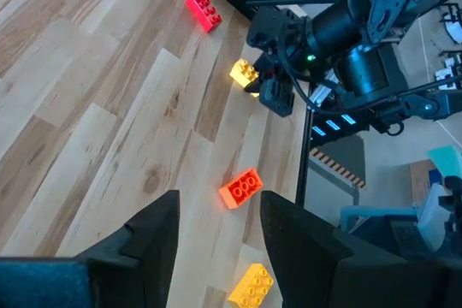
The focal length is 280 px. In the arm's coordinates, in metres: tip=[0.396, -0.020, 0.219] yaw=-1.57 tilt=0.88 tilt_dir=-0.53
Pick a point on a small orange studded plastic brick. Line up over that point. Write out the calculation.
Small orange studded plastic brick: at (236, 192)
Going straight down, the gripper lands at: (97, 244)
Gap right in the image ≈ 0.178 m
Gap up in the image ≈ 0.076 m
Image right, in the arm's axes = (cos(yaw), sin(yaw)) = (cos(-1.57), sin(-1.57)) = (0.001, -1.000)
Image up, in the arm's axes = (-sin(yaw), cos(yaw)) = (1.000, 0.001)
Move = gap right × image right + gap up × image up = 0.178 × (0.001, -1.000) + 0.076 × (1.000, 0.001) = (0.076, -0.178) m
Goal = tip + move = (0.396, -0.020) + (0.076, -0.178) = (0.472, -0.198) m
Length of the move = √(0.076² + (-0.178)²) = 0.194 m
Lined up to begin with (within 0.02 m)? 0.194 ≥ 0.02, so no
